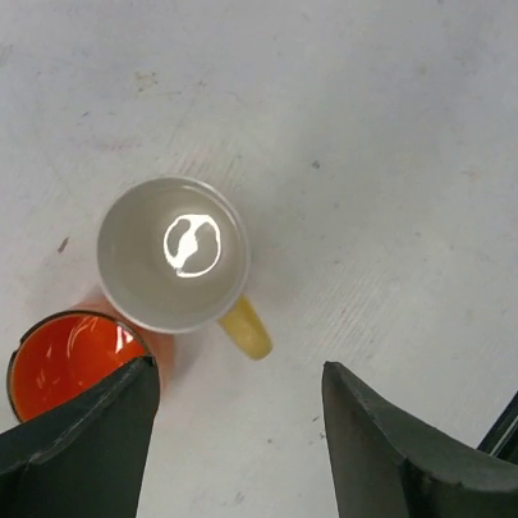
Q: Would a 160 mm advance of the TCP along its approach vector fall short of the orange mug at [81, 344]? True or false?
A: False.
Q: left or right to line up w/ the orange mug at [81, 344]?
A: Left.
